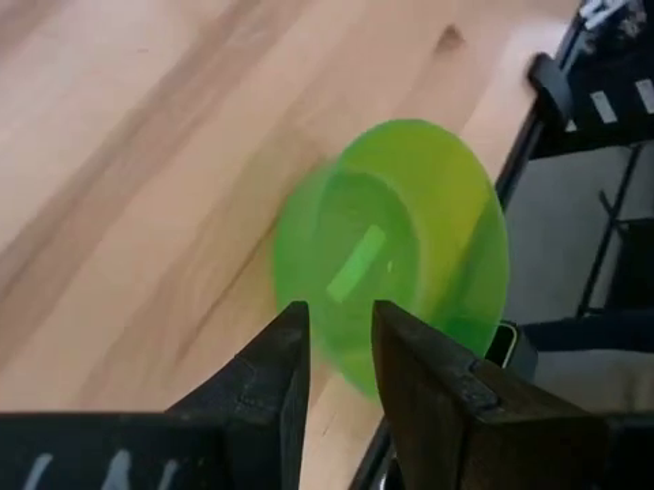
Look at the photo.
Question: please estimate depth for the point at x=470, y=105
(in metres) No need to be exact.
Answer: 0.30m.

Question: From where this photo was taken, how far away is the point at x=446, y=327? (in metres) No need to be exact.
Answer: 0.23m.

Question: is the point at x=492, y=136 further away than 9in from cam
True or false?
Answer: True.

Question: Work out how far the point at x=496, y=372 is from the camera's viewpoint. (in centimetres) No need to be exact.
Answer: 7cm.

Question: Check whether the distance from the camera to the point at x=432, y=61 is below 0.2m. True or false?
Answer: False.

